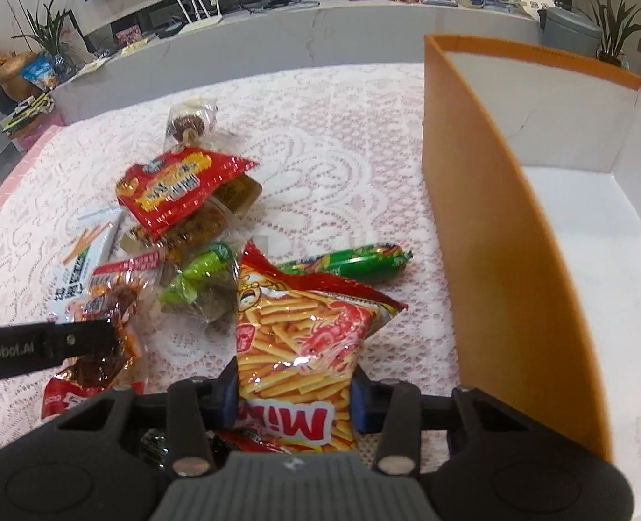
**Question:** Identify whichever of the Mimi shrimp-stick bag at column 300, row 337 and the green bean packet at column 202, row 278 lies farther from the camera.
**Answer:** The green bean packet

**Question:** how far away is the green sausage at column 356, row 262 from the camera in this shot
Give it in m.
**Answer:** 0.203 meters

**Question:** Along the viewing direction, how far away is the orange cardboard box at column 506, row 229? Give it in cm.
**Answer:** 11.1 centimeters

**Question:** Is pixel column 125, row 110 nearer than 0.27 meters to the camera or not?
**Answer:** No

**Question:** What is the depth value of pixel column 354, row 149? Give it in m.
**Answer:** 0.307 meters

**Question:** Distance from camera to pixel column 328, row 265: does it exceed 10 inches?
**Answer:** No

